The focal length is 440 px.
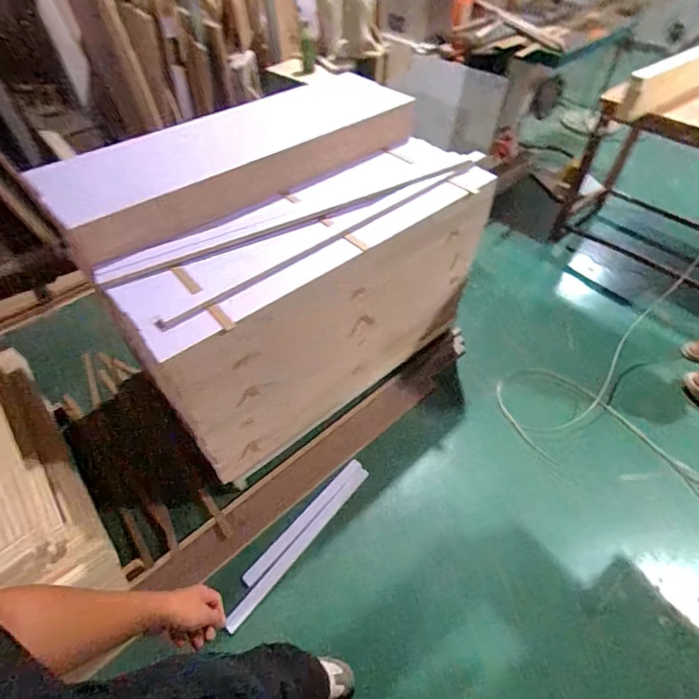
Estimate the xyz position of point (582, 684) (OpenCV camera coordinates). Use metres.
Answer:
(0.688, 0.991, 1.286)

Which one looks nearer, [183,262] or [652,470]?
[183,262]

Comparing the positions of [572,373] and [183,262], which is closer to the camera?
[183,262]

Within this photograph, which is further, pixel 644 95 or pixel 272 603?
pixel 644 95

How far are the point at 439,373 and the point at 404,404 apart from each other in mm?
236

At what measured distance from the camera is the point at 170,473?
1.719m

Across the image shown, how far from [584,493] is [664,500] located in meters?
0.290

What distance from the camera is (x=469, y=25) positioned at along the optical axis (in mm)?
2308

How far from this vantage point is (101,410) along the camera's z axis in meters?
1.826

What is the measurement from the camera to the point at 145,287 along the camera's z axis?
3.844 feet

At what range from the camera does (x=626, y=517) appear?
1.654 metres

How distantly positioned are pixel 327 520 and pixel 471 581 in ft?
1.807

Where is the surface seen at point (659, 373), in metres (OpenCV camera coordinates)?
(1.481, 0.114, 2.080)

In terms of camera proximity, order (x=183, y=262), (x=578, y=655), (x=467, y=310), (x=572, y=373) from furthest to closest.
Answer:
(x=467, y=310), (x=572, y=373), (x=578, y=655), (x=183, y=262)

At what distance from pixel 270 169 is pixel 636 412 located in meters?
1.844

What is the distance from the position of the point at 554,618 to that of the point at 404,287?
4.014ft

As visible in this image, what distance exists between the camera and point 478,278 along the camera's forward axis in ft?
7.948

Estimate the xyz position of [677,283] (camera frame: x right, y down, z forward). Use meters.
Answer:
(1.535, -0.308, 2.034)

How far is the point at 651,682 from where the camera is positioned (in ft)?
4.155

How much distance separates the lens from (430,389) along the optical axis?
2098 millimetres

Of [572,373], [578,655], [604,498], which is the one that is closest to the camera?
[578,655]

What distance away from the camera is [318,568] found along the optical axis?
4.898 ft

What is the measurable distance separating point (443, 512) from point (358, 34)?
90.31 inches
